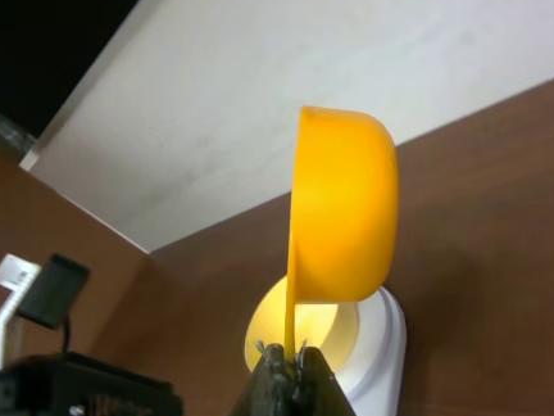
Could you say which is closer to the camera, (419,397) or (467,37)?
(419,397)

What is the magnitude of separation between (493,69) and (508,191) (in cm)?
17.5

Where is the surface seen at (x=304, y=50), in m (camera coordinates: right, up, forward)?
(0.038, 0.213, 0.565)

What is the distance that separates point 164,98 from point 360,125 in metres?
0.664

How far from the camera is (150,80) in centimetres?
70.0

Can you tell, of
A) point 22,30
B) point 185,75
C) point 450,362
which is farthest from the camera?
point 22,30

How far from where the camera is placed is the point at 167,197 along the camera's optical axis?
0.938 metres

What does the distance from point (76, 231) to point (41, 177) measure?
0.513 ft

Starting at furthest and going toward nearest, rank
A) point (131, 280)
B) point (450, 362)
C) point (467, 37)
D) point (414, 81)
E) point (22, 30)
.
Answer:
point (131, 280) > point (22, 30) > point (414, 81) > point (467, 37) > point (450, 362)

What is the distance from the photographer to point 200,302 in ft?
2.470

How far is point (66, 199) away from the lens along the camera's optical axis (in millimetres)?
1096

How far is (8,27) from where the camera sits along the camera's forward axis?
832mm

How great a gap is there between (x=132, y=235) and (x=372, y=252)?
3.633ft

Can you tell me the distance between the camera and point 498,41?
470 mm

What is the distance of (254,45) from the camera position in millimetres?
584

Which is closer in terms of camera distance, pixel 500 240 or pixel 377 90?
pixel 500 240

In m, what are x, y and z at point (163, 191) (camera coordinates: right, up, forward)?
(-0.248, 0.035, 0.930)

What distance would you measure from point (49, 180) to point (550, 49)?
107.1 centimetres

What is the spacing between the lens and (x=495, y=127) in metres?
0.492

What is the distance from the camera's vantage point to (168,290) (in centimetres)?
89.6

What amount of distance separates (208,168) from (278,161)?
0.518ft

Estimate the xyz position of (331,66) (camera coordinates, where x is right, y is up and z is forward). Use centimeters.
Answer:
(7.5, 19.3, 56.7)

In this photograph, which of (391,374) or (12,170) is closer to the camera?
(391,374)
